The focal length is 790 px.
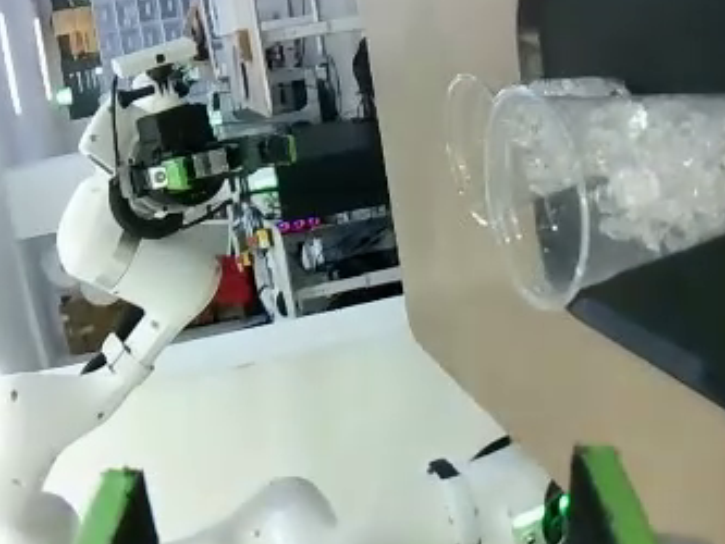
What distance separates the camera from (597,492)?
0.411ft

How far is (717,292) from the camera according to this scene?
1.566 ft

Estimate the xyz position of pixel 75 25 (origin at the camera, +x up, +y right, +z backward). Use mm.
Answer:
(1776, -2048, -5255)

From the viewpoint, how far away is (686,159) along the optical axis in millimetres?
309

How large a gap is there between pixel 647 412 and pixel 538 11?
0.33 metres

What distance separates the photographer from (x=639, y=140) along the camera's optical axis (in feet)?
1.01

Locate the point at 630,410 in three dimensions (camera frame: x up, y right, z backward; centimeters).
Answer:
(-11.9, 23.0, -65.0)

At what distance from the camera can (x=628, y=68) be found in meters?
0.51

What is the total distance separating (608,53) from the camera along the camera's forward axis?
0.53 meters

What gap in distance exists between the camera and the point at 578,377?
756 mm

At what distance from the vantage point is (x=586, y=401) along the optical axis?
0.75 m

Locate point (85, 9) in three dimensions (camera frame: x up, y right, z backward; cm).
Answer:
(188.4, -196.5, -524.3)

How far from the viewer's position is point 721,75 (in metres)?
0.42
